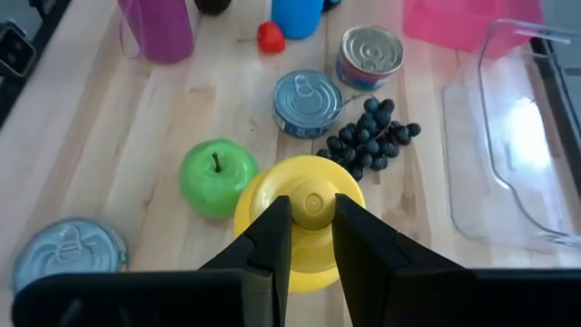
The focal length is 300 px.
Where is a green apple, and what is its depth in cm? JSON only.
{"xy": [219, 171], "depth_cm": 28.0}
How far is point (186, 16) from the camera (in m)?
0.363
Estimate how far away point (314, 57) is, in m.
0.430
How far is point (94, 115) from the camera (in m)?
0.358
